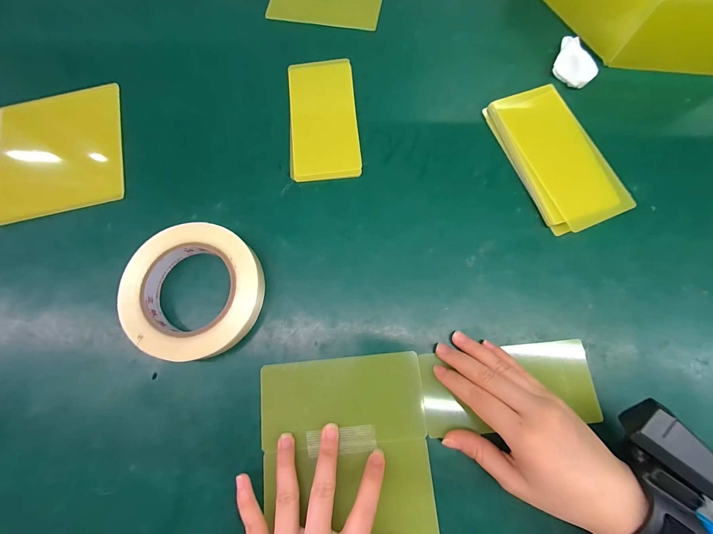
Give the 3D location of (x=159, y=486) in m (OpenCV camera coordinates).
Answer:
(-0.162, 0.180, 0.249)

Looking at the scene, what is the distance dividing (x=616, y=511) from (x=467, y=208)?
0.243 m

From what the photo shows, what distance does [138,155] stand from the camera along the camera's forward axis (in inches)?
12.67

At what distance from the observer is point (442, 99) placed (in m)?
0.329

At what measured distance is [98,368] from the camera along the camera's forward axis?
0.272 metres

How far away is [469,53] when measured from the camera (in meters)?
0.343

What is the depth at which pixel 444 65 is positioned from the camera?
34.1 centimetres

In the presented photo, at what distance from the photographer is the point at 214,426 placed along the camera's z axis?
259 mm

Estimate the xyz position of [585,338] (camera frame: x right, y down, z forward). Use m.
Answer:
(0.198, 0.062, 0.263)

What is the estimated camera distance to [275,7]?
1.182 feet

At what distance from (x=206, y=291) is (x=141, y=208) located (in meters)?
0.116

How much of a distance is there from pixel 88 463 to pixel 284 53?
1.440 ft

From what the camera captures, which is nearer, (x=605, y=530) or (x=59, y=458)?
(x=605, y=530)

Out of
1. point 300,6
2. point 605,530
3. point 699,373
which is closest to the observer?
point 605,530

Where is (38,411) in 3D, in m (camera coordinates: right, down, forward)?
(-0.278, 0.127, 0.266)

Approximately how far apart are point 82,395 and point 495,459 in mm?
349

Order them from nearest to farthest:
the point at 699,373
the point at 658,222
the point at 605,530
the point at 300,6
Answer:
the point at 605,530, the point at 699,373, the point at 658,222, the point at 300,6

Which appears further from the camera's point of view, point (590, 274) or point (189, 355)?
point (590, 274)

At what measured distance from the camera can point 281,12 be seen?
0.358 metres

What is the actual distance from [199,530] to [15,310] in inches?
10.36

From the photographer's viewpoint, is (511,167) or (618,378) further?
(511,167)

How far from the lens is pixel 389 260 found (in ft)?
0.952

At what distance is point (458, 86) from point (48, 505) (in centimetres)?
53.8
